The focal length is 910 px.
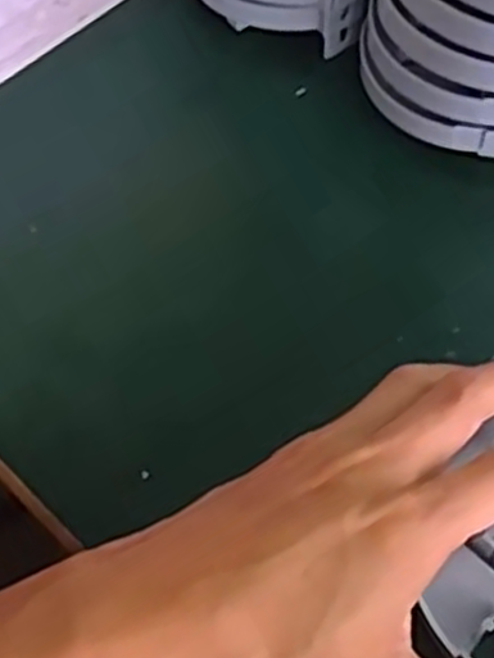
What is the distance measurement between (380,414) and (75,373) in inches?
9.47

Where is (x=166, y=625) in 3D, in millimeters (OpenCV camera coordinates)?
(-22, 82, 263)

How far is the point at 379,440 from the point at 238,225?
0.215m

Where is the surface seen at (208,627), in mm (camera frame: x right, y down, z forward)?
(-10, 82, 260)

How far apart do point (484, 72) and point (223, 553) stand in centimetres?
20.8

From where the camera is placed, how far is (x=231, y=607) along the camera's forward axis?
26.1 centimetres

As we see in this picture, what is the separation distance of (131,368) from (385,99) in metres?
0.201

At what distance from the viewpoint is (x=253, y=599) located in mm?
261

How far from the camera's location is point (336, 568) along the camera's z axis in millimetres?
260

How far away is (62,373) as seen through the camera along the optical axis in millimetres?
493

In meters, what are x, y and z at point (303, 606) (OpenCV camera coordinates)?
(0.016, 0.076, 0.259)

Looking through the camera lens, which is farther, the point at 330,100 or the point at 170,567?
the point at 330,100

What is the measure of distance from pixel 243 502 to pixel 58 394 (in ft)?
0.754

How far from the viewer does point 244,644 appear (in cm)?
25.9

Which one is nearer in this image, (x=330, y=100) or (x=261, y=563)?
(x=261, y=563)

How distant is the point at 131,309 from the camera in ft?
1.612

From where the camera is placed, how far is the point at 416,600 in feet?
0.878

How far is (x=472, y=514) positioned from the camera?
275mm

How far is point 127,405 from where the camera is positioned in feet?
1.650

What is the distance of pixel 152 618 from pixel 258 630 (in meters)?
0.031
